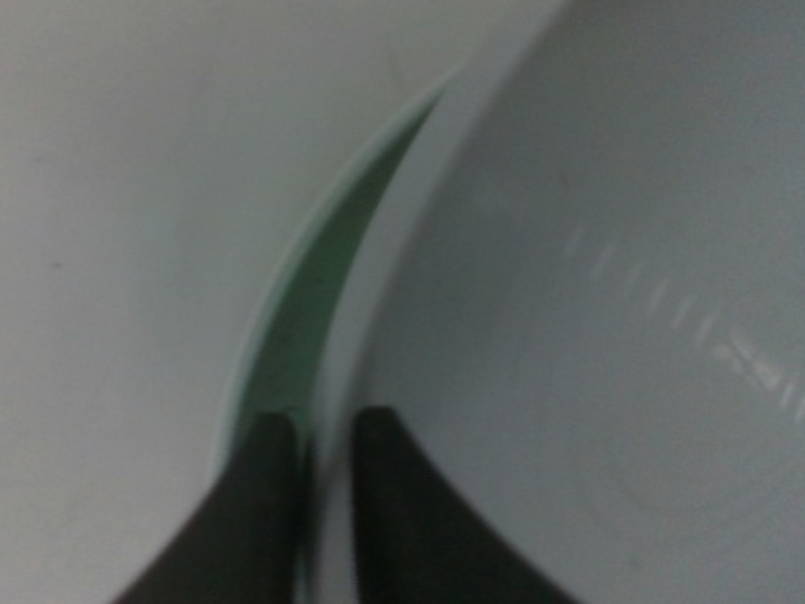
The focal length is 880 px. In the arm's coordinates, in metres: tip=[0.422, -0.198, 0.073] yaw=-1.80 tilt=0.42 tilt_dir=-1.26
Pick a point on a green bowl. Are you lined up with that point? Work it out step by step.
Green bowl: pixel (308, 283)
Spot straight below the gripper: (222, 383)
Gap right in the image ≈ 0.016 m
Gap up in the image ≈ 0.018 m
Image right, in the arm's axes = (cos(yaw), sin(yaw)) = (cos(-1.80), sin(-1.80)) = (-0.227, -0.974)
Image up, in the arm's axes = (-sin(yaw), cos(yaw)) = (0.974, -0.227)
Move = gap right × image right + gap up × image up = 0.016 × (-0.227, -0.974) + 0.018 × (0.974, -0.227) = (0.014, -0.020) m
Target = tip + move = (0.422, -0.198) + (0.014, -0.020) = (0.436, -0.218) m
Length of the move = √(0.014² + (-0.020)²) = 0.024 m
Lined up (within 0.02 m)? 0.024 ≥ 0.02, so no
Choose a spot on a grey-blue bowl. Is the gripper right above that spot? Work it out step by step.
Grey-blue bowl: pixel (650, 293)
Spot straight below the gripper: (222, 383)
Gap right in the image ≈ 0.073 m
Gap up in the image ≈ 0.015 m
Image right, in the arm's axes = (cos(yaw), sin(yaw)) = (cos(-1.80), sin(-1.80)) = (-0.227, -0.974)
Image up, in the arm's axes = (-sin(yaw), cos(yaw)) = (0.974, -0.227)
Move = gap right × image right + gap up × image up = 0.073 × (-0.227, -0.974) + 0.015 × (0.974, -0.227) = (-0.002, -0.075) m
Target = tip + move = (0.422, -0.198) + (-0.002, -0.075) = (0.420, -0.273) m
Length of the move = √((-0.002)² + (-0.075)²) = 0.075 m
Lined up (within 0.02 m)? 0.075 ≥ 0.02, so no
